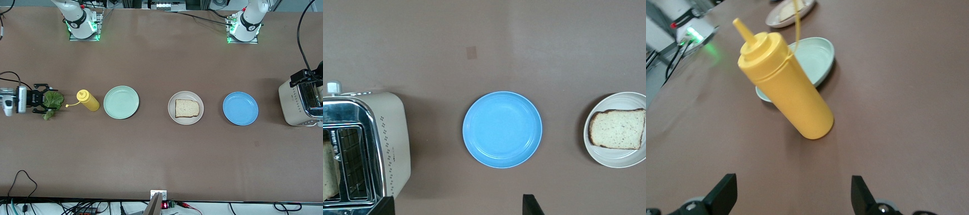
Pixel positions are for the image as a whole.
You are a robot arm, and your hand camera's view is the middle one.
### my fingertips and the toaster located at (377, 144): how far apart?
27.7 cm

